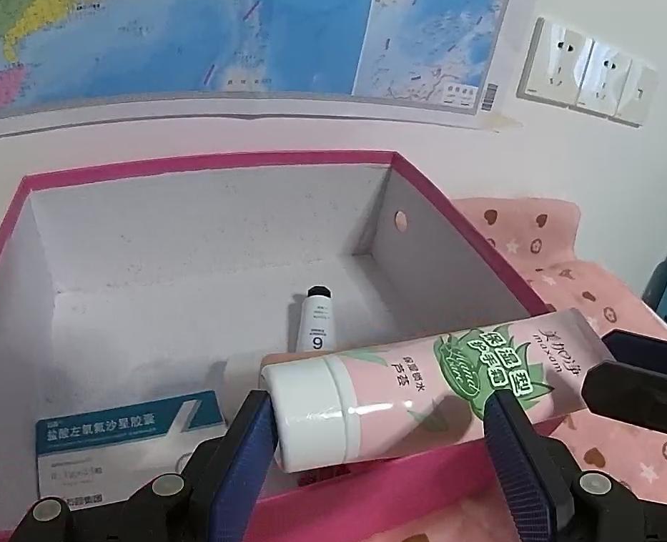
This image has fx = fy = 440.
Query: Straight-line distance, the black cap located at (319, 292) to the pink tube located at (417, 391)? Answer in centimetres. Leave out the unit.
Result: 20.7
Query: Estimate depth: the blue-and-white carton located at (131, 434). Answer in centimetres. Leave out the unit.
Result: 21.7
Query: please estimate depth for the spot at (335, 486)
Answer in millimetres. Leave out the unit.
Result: 133
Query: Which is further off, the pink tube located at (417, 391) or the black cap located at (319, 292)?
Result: black cap
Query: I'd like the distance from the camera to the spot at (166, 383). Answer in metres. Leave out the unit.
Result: 0.269
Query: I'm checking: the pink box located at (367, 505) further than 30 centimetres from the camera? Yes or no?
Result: No.
